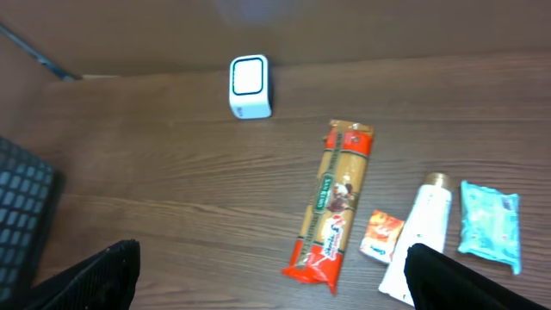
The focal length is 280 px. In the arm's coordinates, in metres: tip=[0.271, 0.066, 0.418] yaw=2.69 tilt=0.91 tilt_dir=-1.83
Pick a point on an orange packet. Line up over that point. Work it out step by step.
Orange packet: at (385, 226)
Spot straight below the gripper: (331, 283)
Offset right in the image ≈ 0.094 m
Offset up in the image ≈ 0.086 m
Image right, in the arm's axes = (cos(yaw), sin(yaw)) = (cos(2.69), sin(2.69)) = (-0.900, 0.436)
Image up, in the arm's axes = (-sin(yaw), cos(yaw)) = (-0.436, -0.900)
Move = offset right × image right + offset up × image up = 0.094 × (-0.900, 0.436) + 0.086 × (-0.436, -0.900) = (-0.122, -0.036) m
Target = tip + move = (0.271, 0.066) + (-0.122, -0.036) = (0.149, 0.030) m
Distance to move = √((-0.122)² + (-0.036)²) = 0.127 m
Lined up already (within 0.02 m)? 0.127 ≥ 0.02, so no
